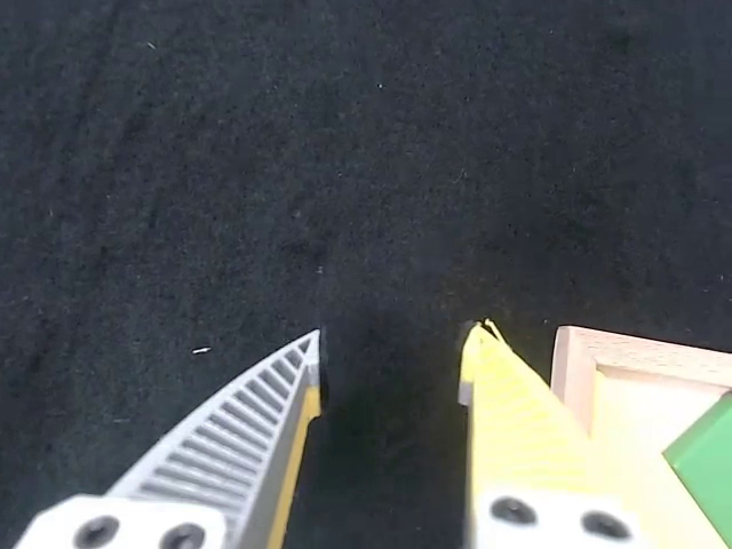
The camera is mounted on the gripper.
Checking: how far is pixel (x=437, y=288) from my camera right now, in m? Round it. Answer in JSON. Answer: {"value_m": 0.16}
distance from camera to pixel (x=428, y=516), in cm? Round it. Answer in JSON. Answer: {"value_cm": 15}
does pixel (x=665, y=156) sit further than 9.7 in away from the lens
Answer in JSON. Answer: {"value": false}
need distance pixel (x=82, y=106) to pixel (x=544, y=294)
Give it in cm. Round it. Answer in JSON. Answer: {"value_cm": 15}
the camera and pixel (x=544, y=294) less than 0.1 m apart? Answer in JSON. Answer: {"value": false}
